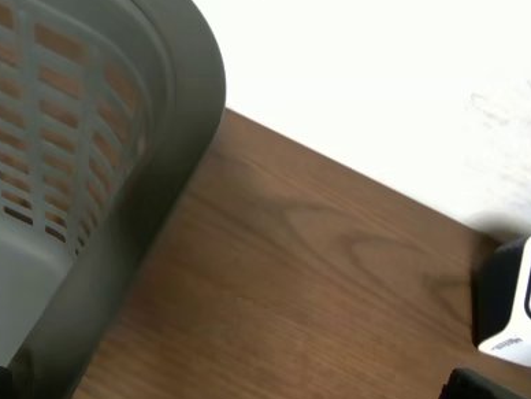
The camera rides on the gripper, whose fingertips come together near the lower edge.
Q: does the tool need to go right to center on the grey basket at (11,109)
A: no
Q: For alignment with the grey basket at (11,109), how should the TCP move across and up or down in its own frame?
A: left by 0.121 meters; up by 0.027 meters
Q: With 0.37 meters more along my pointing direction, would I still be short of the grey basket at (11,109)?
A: no
